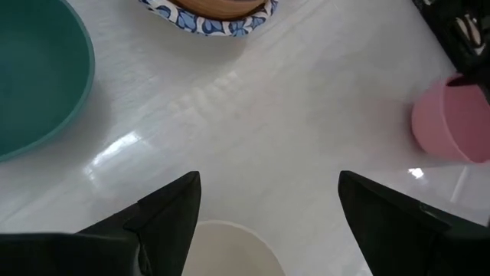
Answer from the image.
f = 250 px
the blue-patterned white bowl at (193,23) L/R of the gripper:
Left.
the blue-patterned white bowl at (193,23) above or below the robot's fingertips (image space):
Above.
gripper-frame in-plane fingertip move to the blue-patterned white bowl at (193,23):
Left by 6.6 cm / up by 8.1 cm.
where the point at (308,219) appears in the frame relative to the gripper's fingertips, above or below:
Below.
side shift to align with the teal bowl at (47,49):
Left by 19.2 cm.
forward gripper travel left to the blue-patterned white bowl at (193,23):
18.4 cm.
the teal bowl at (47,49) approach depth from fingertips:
14.0 cm.
